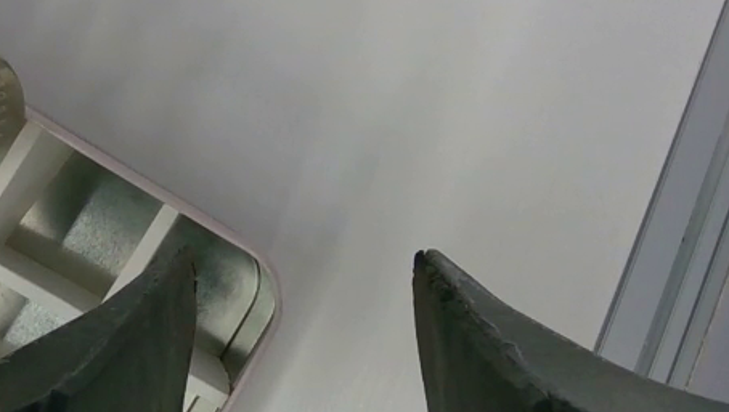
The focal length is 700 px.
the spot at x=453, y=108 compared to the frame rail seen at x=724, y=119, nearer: the spot at x=453, y=108
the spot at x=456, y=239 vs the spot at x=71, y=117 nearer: the spot at x=71, y=117
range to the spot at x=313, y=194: 27 centimeters
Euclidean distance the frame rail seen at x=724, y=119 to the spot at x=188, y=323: 31 centimeters
